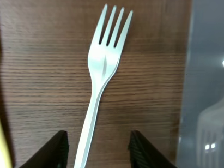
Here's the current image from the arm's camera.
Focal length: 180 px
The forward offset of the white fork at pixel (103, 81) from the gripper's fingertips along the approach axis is 66 millimetres.
